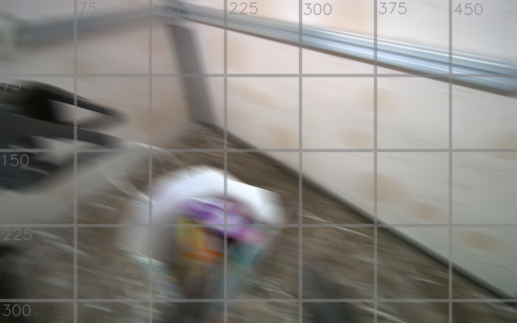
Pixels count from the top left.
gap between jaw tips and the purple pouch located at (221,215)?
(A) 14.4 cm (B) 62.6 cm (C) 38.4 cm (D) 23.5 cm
D

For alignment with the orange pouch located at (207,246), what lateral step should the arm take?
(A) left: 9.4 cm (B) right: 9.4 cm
A

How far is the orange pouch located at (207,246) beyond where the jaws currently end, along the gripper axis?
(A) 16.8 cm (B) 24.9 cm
A

